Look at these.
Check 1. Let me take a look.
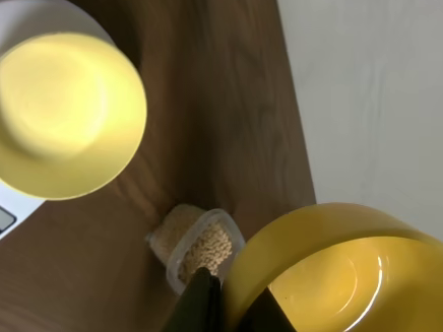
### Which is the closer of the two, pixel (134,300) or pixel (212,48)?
pixel (212,48)

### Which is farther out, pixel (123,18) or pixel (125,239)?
pixel (125,239)

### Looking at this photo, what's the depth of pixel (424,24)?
0.380 m

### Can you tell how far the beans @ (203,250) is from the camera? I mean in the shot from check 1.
0.474 m

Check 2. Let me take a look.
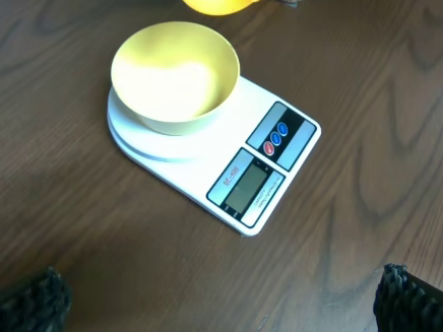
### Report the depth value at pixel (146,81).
0.344 m

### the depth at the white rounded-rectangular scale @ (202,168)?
0.334 m

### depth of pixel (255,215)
0.321 m

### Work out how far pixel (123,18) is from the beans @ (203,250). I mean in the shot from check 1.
0.314 m

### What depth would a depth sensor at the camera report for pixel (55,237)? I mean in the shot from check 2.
0.322 m

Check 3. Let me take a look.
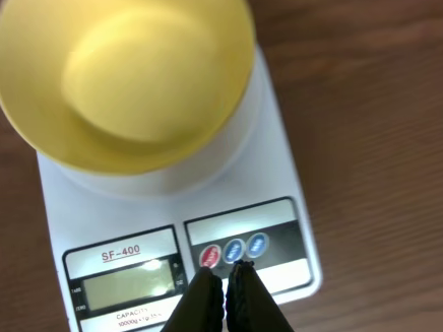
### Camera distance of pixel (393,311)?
0.209 m

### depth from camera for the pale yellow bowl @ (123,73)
0.192 m

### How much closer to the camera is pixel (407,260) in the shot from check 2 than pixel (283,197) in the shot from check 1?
0.433 m

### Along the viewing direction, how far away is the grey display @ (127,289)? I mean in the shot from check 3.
0.194 m

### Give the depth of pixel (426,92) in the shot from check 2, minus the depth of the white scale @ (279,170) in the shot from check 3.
0.212 m

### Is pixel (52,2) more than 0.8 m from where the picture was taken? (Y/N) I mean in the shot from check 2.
N

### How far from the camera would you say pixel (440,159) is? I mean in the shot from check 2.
0.373 m

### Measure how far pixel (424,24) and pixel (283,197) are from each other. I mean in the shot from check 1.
0.453 m

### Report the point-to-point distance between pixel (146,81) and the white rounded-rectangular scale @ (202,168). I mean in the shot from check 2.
0.109 m

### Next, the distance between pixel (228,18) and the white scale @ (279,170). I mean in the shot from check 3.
0.091 m

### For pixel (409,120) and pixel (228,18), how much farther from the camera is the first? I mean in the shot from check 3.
0.067 m

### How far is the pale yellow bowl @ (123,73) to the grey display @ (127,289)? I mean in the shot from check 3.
0.127 m

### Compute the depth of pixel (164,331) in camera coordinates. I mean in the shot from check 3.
0.061 m

